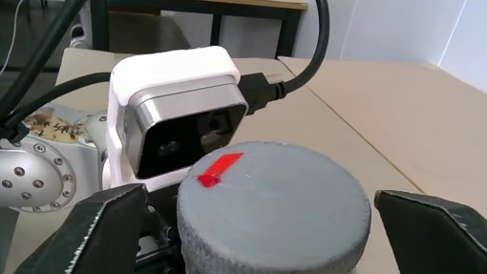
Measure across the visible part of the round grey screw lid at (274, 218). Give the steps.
Real size ≈ 4.8 cm
Edges: (178, 218), (370, 218)
Size in the image = 370 - 178 = 192 px
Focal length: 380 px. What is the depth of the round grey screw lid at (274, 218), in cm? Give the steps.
Distance = focal length × real size / size in the image = 380 × 4.8 / 192 = 9.5 cm
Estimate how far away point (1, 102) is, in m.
0.16
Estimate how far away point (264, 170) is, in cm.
10.8
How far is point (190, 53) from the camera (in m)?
0.14
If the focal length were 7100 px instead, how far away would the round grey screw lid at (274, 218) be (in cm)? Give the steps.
Distance = focal length × real size / size in the image = 7100 × 4.8 / 192 = 177.5 cm
